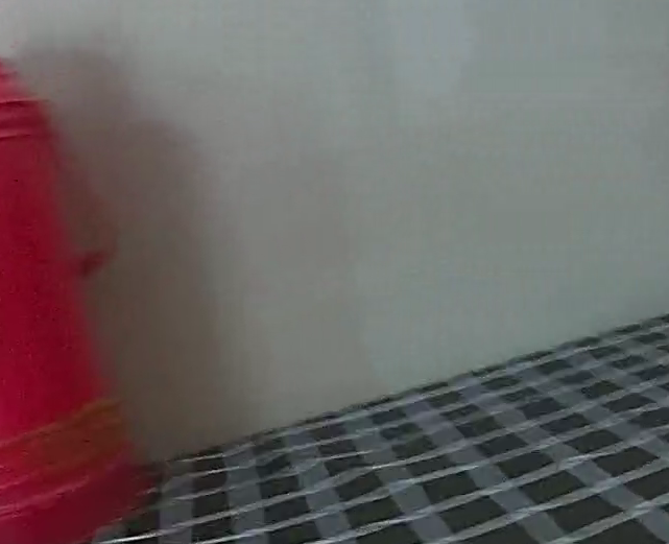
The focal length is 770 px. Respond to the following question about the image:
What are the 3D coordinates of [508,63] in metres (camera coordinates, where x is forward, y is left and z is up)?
(0.642, -0.144, 0.181)

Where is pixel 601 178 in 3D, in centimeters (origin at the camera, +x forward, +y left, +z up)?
(66.0, -23.3, 8.6)

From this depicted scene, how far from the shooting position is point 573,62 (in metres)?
0.65

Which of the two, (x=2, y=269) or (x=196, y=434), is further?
(x=196, y=434)

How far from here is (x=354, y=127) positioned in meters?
0.62

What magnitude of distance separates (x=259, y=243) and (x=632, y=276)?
13.05 inches

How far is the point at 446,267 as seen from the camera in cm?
64.0

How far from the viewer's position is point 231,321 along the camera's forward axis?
0.61 m

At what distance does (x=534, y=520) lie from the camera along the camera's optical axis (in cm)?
35.9

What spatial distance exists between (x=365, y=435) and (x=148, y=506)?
160mm

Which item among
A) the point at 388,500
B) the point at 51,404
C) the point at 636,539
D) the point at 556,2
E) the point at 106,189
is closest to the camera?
the point at 636,539

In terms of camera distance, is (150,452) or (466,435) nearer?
(466,435)

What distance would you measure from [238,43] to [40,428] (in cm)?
32.9

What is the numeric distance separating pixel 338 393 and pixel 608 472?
28.0 centimetres

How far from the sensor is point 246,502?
0.47 meters

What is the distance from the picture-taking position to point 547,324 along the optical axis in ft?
2.15

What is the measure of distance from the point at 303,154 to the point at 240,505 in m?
0.28

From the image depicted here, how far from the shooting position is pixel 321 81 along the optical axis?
0.62 m

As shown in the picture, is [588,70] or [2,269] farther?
[588,70]

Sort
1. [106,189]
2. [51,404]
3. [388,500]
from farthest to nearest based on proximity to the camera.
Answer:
[106,189], [51,404], [388,500]

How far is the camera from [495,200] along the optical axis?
644 millimetres

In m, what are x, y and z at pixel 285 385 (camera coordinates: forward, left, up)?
(0.622, 0.040, -0.090)

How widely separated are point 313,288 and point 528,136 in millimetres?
223
